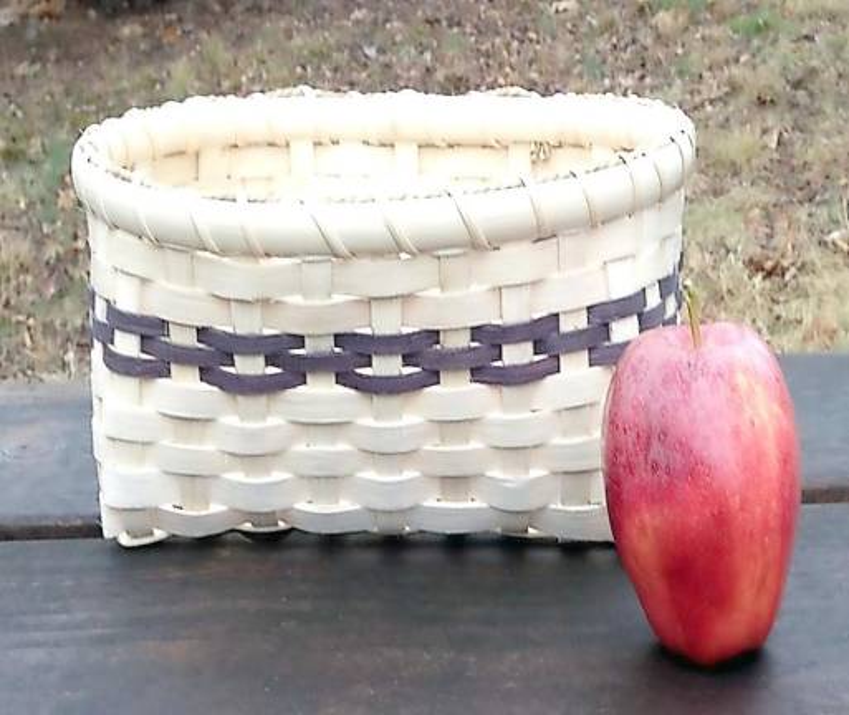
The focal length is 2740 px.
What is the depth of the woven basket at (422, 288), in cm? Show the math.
Opposite edges: (89, 312), (680, 308)
True size: about 18.7 cm
Size in pixels = sqrt((680 - 89)^2 + (312 - 308)^2) = 591 px
Depth = focal length * true size / size in pixels = 2740 * 18.7 / 591 = 86.7 cm
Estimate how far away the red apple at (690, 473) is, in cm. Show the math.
Opposite edges: (703, 324), (701, 664)
True size: about 10.0 cm
Size in pixels = sqrt((703 - 701)^2 + (664 - 324)^2) = 340 px
Depth = focal length * true size / size in pixels = 2740 * 10.0 / 340 = 80.6 cm
